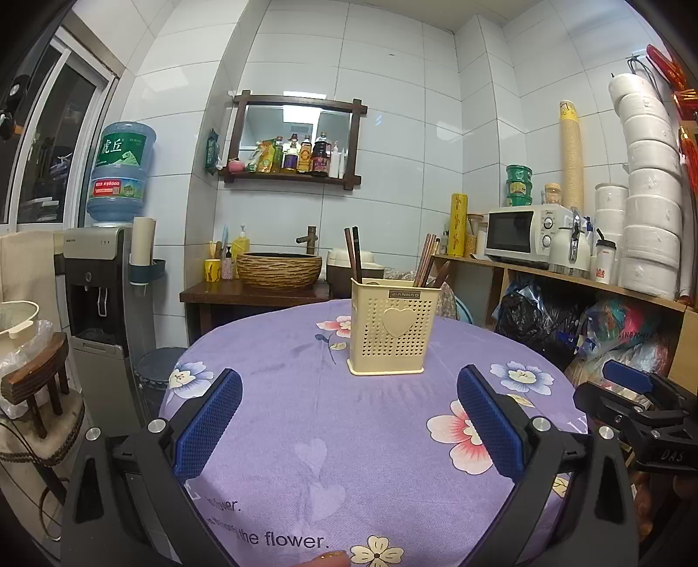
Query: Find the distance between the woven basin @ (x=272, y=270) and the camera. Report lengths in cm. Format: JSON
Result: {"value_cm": 99}
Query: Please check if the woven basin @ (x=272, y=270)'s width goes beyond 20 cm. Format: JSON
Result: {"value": false}
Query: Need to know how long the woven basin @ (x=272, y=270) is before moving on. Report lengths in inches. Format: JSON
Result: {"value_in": 13}
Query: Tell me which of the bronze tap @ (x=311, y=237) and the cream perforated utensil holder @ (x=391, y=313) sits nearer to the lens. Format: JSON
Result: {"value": "cream perforated utensil holder"}
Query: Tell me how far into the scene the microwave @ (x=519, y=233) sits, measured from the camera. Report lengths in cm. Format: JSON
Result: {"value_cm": 99}
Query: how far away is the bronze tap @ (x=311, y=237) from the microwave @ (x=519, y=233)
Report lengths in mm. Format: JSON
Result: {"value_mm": 1000}
